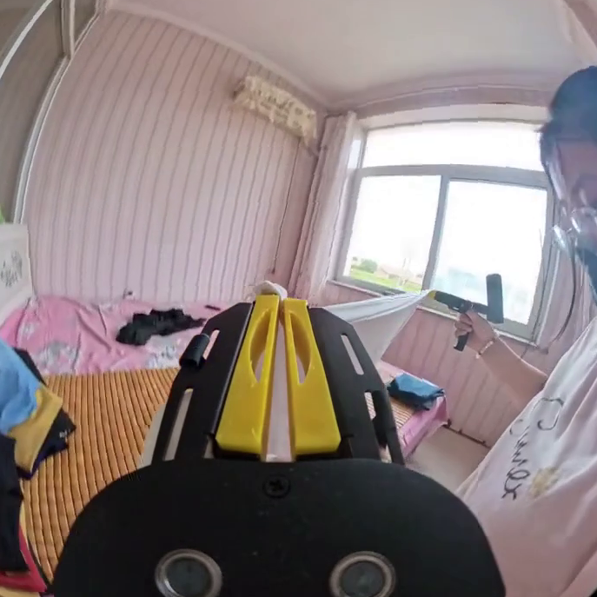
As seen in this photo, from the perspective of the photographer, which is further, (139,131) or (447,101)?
(447,101)

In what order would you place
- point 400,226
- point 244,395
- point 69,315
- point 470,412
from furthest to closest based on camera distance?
point 400,226
point 470,412
point 69,315
point 244,395

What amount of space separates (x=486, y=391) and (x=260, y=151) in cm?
312.6

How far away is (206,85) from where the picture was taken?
165.3 cm

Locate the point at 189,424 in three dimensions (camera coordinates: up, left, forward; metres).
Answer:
(-0.037, 0.031, 0.062)

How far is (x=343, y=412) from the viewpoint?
0.228ft

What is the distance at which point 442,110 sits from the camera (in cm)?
199.9

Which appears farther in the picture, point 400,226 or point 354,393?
point 400,226

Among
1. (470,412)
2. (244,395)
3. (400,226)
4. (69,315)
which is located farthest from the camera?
(400,226)

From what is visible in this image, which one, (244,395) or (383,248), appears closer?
(244,395)

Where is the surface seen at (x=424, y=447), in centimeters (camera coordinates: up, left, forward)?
(-127.5, -109.1, 172.5)

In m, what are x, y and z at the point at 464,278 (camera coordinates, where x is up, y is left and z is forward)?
(0.183, -1.573, 2.022)

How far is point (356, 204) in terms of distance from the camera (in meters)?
2.936

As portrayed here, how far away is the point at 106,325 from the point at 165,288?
2.659ft

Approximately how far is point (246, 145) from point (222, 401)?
2.654 m

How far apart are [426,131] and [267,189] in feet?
6.886

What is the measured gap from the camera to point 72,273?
4.803ft

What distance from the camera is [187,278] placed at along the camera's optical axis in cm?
219.4

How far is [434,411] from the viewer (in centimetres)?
134.7

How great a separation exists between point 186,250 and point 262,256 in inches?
34.70

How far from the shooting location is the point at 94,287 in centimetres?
162.6

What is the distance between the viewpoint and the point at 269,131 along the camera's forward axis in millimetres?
2270

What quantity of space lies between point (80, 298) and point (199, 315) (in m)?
1.063
